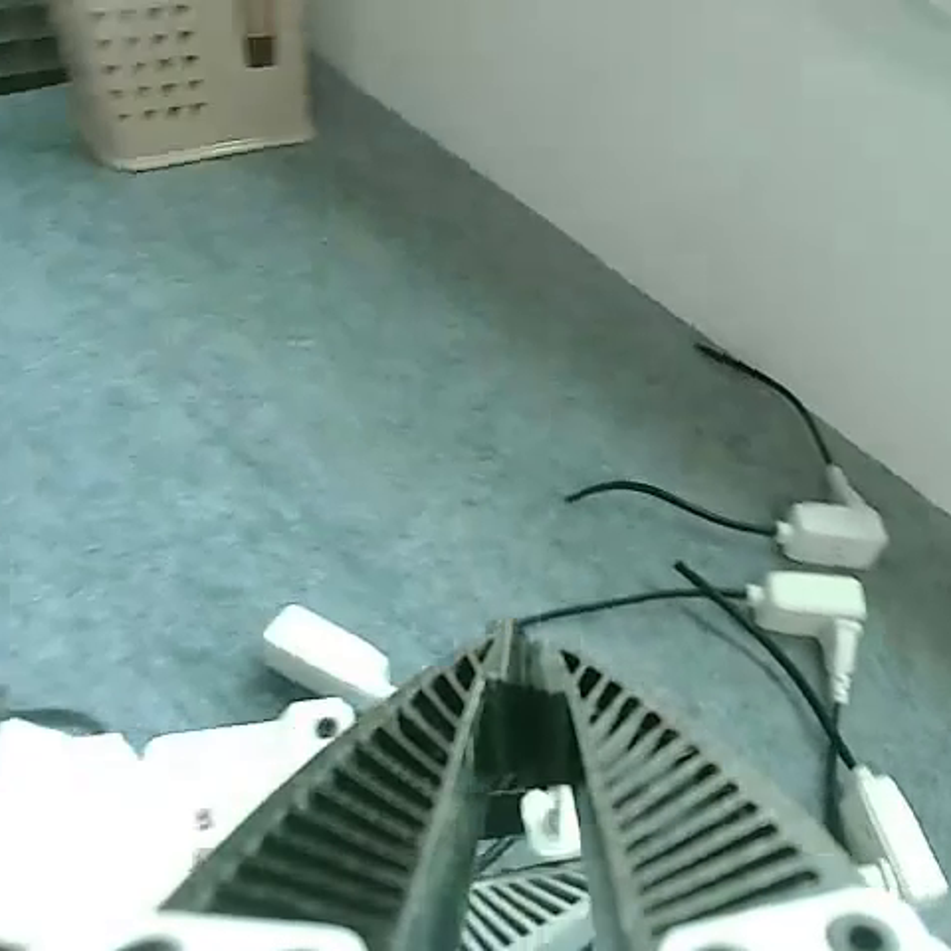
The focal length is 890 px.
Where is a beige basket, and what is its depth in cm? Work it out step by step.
Position in the image: (185, 82)
Opposite edges: (74, 87), (307, 69)
Span in the image = √((307 - 74)² + (87 - 69)²) = 234 px
Real span ≈ 13.8 cm
Distance = focal length · real span / span in the image = 890 · 13.8 / 234 = 52.5 cm
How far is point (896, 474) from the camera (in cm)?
54.8
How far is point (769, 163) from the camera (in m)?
0.505
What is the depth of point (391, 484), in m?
0.452
